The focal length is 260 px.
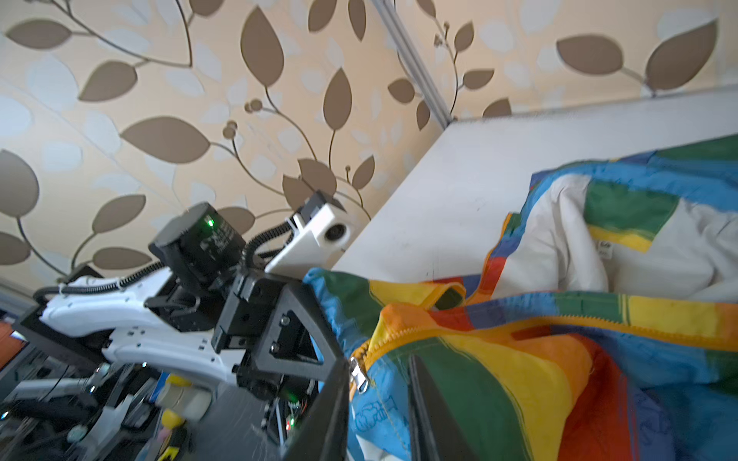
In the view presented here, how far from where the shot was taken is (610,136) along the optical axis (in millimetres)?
435

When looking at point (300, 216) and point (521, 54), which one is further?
point (521, 54)

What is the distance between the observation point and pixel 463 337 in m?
0.18

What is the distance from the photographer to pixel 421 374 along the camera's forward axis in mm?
82

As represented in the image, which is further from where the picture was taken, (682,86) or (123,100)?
(123,100)

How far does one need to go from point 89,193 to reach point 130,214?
0.07 metres

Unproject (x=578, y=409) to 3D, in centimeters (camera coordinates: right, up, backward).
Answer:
(17.3, -15.0, -22.3)

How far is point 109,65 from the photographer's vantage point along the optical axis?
508 millimetres

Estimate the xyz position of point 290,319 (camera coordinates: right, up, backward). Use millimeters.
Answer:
(-75, -76, -220)

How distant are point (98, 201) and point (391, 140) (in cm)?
72.7

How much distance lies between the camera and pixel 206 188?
2.061 ft

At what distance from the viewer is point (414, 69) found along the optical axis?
79.2cm

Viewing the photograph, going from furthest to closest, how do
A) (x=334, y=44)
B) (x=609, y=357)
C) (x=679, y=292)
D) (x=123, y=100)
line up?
(x=334, y=44) > (x=123, y=100) > (x=679, y=292) > (x=609, y=357)

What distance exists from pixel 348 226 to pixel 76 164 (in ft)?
2.13

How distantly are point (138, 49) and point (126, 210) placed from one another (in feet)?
1.03

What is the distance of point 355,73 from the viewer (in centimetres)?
73.1

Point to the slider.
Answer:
(358, 375)

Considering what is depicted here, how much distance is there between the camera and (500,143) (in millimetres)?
612
